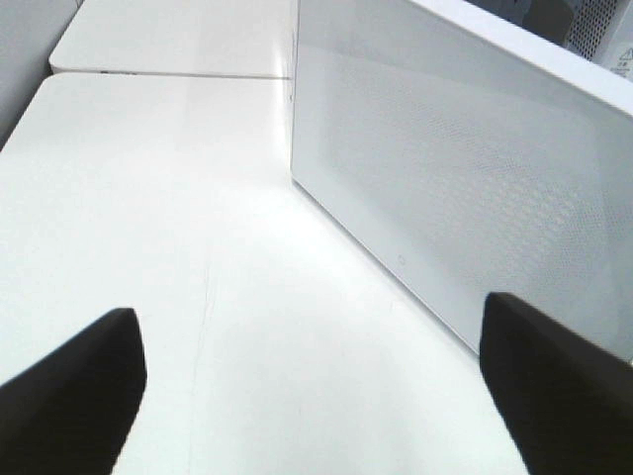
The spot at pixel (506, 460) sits 390 mm from the camera.
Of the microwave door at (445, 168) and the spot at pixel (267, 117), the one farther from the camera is the spot at pixel (267, 117).
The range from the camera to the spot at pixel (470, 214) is 384 mm.
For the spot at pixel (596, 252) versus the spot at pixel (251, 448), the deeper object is the spot at pixel (251, 448).
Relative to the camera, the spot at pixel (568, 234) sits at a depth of 325 mm.
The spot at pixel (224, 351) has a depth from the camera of 435 mm.
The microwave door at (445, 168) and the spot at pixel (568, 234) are 91 mm apart.
